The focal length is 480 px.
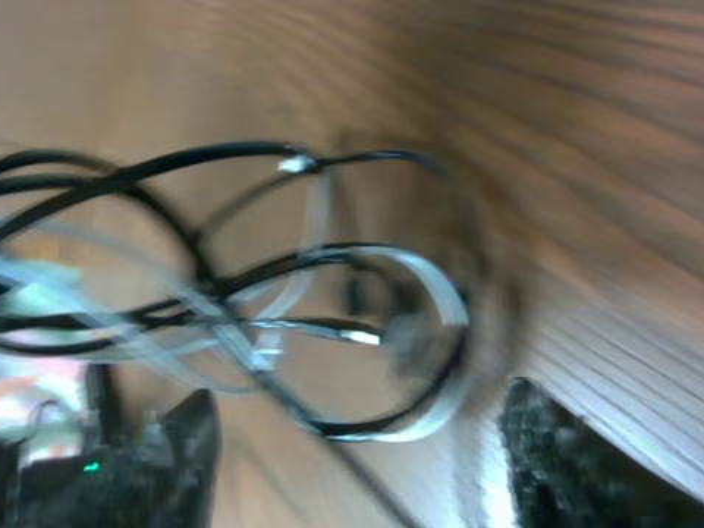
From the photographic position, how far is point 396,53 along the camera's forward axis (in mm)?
243

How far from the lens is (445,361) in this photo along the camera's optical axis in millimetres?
195

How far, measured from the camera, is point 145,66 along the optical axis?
65.5 centimetres

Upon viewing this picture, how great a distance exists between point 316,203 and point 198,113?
246 mm

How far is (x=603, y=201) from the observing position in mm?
154

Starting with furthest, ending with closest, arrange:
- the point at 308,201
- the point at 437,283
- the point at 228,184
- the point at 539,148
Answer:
the point at 228,184
the point at 308,201
the point at 437,283
the point at 539,148

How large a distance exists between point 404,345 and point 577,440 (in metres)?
0.14

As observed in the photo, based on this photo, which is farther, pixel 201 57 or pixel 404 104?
pixel 201 57

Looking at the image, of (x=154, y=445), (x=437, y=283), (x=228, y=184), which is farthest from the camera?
(x=228, y=184)

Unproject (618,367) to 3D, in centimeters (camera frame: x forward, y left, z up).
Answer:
(14.4, -8.1, -3.1)

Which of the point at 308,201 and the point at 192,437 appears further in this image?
the point at 308,201

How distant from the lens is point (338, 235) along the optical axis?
26.2cm

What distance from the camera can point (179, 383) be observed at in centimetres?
40.9

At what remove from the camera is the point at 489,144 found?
0.19m

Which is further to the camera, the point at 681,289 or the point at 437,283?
the point at 437,283

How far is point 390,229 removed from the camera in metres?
0.23

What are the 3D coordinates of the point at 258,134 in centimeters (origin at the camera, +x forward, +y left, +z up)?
(35.6, 7.0, 9.7)

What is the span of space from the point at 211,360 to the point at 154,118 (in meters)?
0.36

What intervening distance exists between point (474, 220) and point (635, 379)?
0.267ft

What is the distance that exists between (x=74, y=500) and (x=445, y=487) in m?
0.16

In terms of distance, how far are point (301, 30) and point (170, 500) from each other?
1.043 feet

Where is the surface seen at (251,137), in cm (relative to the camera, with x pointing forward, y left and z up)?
(36.4, 7.7, 9.8)

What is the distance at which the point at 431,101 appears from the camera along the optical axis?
220mm
